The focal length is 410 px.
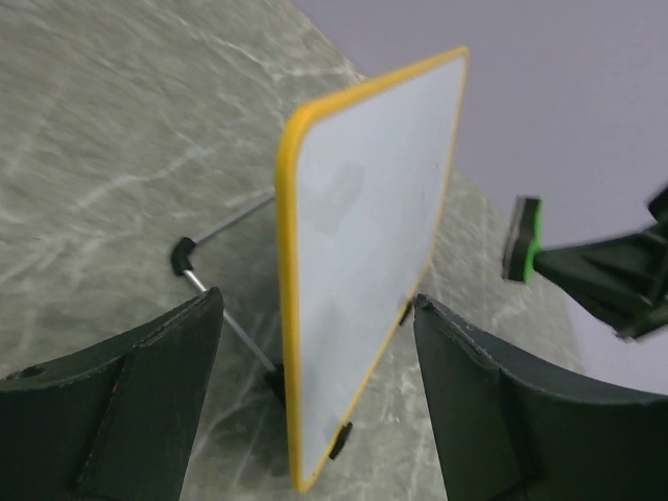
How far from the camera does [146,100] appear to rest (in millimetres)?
289

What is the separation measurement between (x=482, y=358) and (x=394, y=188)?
0.17m

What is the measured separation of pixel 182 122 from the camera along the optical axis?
0.30m

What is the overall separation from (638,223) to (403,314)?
0.67m

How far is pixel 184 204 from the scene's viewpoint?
28.0 centimetres

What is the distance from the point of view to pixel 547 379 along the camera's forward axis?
0.07m

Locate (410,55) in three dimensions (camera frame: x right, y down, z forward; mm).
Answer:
(106, -267, 550)

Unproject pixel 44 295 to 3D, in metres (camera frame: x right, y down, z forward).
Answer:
(-0.143, 0.021, 0.201)

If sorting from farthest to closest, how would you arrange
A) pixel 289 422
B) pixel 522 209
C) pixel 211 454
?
pixel 522 209, pixel 211 454, pixel 289 422

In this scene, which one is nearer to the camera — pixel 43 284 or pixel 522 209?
pixel 43 284

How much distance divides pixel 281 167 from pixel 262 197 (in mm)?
217

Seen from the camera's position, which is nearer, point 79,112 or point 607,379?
point 79,112

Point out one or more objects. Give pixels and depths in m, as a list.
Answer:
- board (365, 231): 0.212 m
- eraser (524, 240): 0.302 m

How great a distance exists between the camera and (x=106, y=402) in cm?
7.6

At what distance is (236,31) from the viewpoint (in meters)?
0.40

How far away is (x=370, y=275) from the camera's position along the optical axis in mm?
240

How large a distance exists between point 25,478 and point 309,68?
0.48 meters

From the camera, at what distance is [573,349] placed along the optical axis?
31.02 inches
